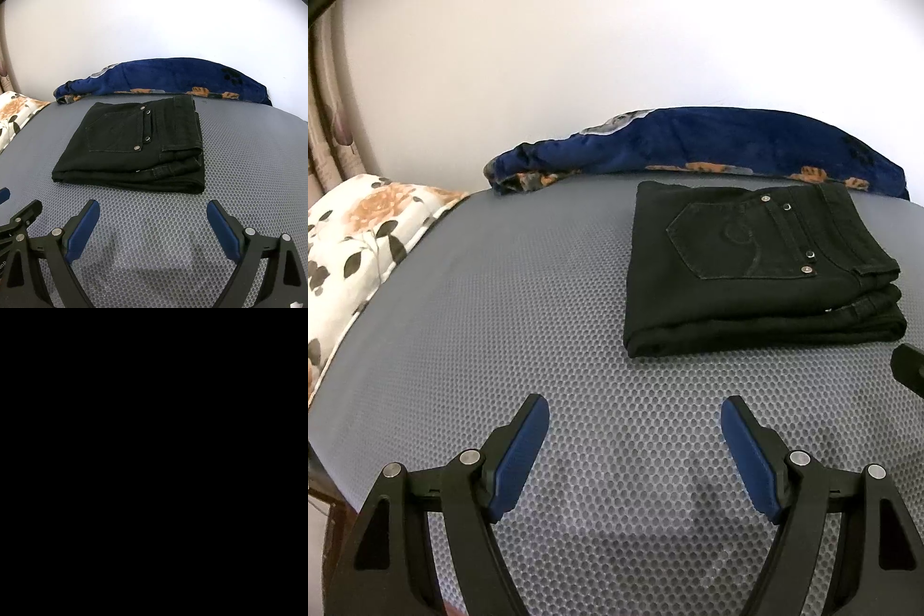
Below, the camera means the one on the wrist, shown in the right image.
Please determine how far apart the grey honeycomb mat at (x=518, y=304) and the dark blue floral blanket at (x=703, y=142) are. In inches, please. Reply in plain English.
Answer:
That's roughly 14.0 inches.
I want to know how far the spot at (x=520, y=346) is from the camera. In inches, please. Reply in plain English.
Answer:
About 9.4 inches from the camera.
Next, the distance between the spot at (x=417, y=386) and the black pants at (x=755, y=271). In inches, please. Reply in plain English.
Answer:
approx 12.6 inches
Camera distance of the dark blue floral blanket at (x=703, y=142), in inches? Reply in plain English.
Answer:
I'd estimate 15.1 inches.
